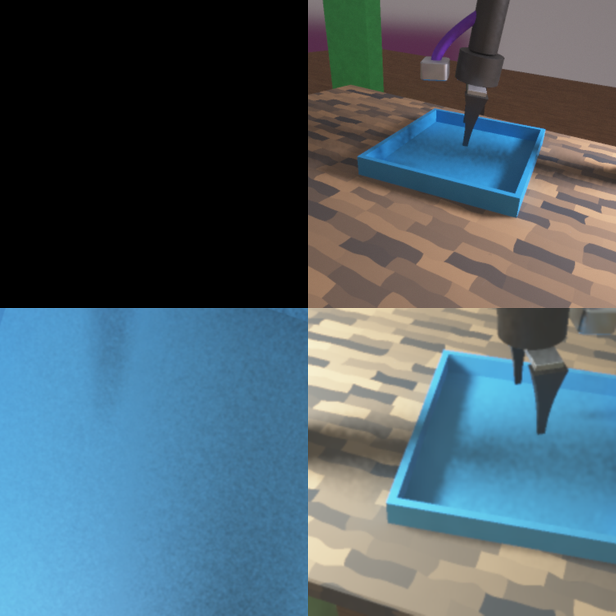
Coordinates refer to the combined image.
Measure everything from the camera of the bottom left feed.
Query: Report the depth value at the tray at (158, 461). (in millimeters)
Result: 126 mm
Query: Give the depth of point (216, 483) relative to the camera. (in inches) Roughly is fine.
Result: 5 in
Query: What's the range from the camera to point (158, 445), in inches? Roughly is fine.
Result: 5 in
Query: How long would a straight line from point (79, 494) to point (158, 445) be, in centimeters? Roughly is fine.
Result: 4 cm
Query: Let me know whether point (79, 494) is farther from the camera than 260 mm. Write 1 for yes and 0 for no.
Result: 0
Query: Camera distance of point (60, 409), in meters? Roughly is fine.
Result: 0.13 m
